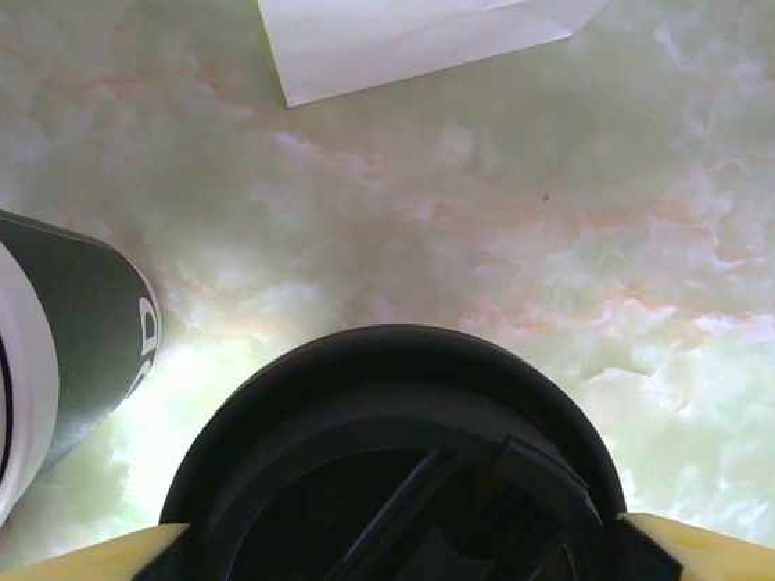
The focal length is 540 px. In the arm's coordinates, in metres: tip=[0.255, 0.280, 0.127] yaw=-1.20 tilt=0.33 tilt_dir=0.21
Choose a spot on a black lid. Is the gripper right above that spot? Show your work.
Black lid: at (405, 527)
Going straight down, the gripper lands at: (405, 545)
Gap right in the image ~ 0.000 m
Gap up in the image ~ 0.005 m
Image right, in the arm's axes = (cos(yaw), sin(yaw)) = (cos(-1.20), sin(-1.20)) = (0.362, -0.932)
Image up, in the arm's axes = (-sin(yaw), cos(yaw)) = (0.932, 0.362)
Move = gap right * image right + gap up * image up = 0.000 * (0.362, -0.932) + 0.005 * (0.932, 0.362) = (0.005, 0.002) m
New position = tip + move = (0.255, 0.280) + (0.005, 0.002) = (0.260, 0.282) m
Length of the move = sqrt(0.005**2 + 0.002**2) = 0.005 m
Lined up (within 0.02 m)? 0.005 < 0.02, so yes
